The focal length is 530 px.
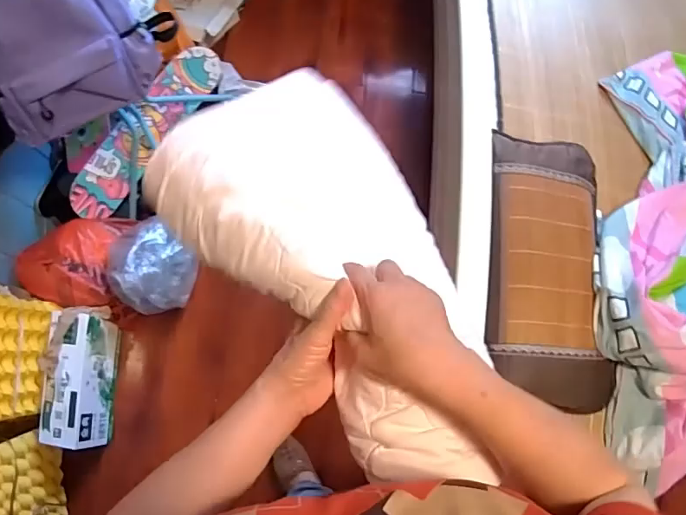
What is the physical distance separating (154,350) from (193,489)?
95.6 centimetres

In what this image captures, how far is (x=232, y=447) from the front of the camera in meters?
0.426

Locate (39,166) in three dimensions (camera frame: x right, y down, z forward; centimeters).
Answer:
(-82.9, -26.9, 129.3)

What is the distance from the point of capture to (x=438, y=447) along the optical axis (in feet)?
1.407

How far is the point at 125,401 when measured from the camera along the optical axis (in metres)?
1.296

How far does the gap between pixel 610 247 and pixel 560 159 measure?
0.639ft

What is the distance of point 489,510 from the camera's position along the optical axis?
1.019 ft

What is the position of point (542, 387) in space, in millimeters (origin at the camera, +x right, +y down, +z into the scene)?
(353, 217, 865)

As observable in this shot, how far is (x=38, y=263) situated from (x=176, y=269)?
1.229 feet

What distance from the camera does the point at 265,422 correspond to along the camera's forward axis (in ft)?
1.443

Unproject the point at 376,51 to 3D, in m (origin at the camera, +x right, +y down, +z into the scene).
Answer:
(0.113, -0.615, 1.521)

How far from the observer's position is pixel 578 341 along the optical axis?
0.865 meters

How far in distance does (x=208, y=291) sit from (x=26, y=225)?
20.56 inches

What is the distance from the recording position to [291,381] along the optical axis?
446 millimetres

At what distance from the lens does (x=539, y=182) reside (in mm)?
915

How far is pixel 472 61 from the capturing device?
1.010 m

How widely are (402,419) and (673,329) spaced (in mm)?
628
